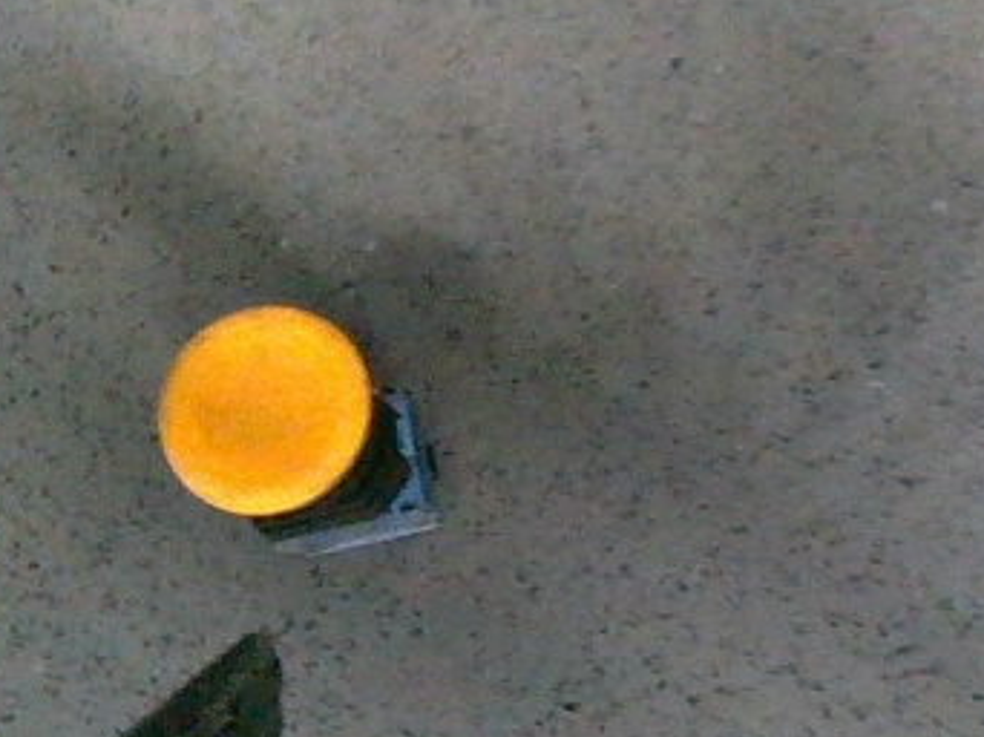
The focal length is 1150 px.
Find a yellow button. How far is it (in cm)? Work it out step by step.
Position in the image: (269, 395)
Endpoints: (168, 460), (364, 362)
Span in pixels = sqrt((364 - 168)^2 + (460 - 362)^2) = 219 px
True span ≈ 3.7 cm
Depth = focal length * true span / span in pixels = 1150 * 3.7 / 219 = 19.4 cm
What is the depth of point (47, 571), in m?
0.261
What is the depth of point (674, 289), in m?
0.269
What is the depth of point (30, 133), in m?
0.289
